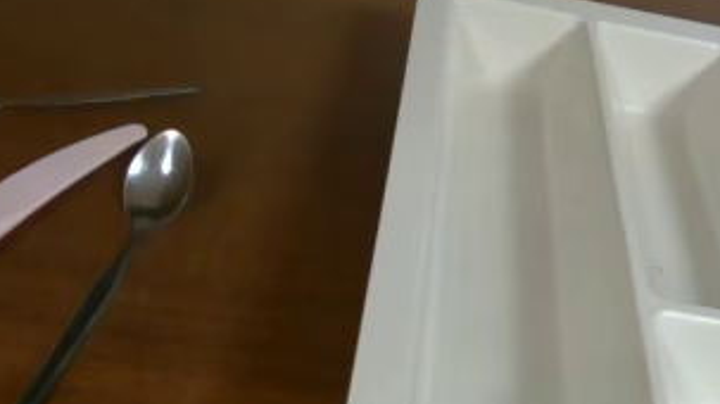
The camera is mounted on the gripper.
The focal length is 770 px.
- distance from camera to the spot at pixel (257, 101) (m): 0.39
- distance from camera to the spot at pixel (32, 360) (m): 0.27
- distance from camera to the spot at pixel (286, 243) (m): 0.32
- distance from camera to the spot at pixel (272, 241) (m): 0.32
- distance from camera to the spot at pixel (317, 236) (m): 0.33
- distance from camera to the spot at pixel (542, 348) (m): 0.29
